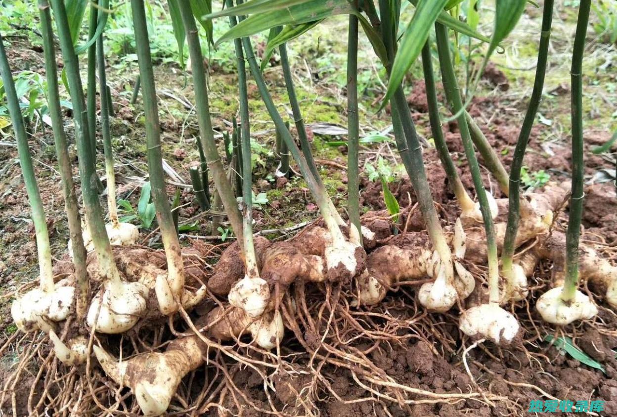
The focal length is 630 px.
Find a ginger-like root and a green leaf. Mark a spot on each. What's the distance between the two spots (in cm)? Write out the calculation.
Ginger-like root: at (42, 307), depth ≈ 40.3 cm
Green leaf: at (574, 351), depth ≈ 44.4 cm
Difference across the image ≈ 36.1 cm
Depth difference = 44.4 − 40.3 = 4.1 cm
Straight-line distance = √(difference across the image² + depth difference²) = √(36.1² + 4.1²) = 36.3 cm
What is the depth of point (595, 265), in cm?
46.4
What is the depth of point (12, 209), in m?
0.54
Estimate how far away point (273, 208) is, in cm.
57.4
